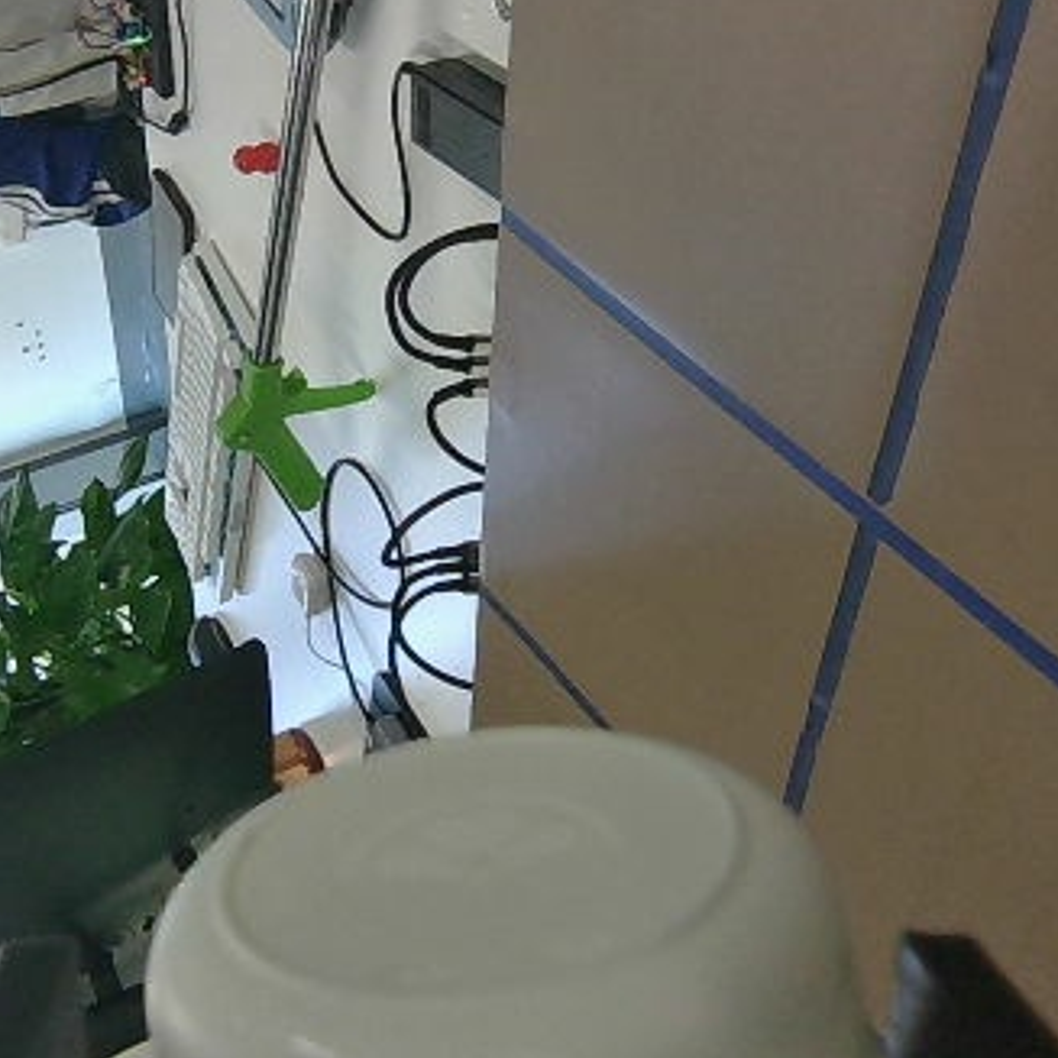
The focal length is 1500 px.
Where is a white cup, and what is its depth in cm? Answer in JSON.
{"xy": [522, 972], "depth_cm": 13.0}
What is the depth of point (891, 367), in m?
0.498
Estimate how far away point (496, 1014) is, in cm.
12.7
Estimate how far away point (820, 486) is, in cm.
55.1
